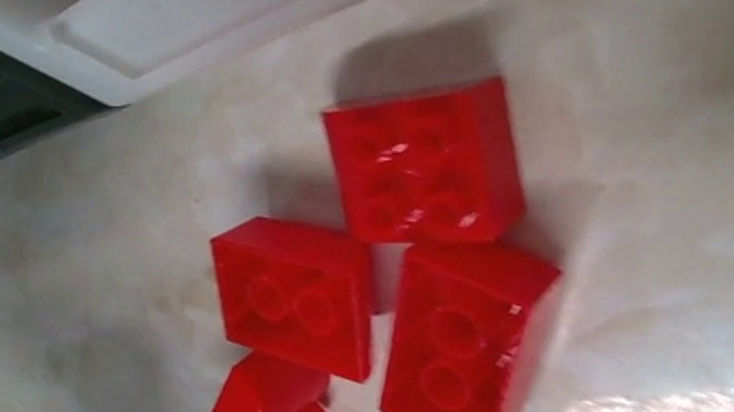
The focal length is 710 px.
how wide is the red lego located at 425,162, more than 20 millimetres? Yes or no? -> Yes
Quick one: depth of the red lego located at 425,162? -> 150 millimetres
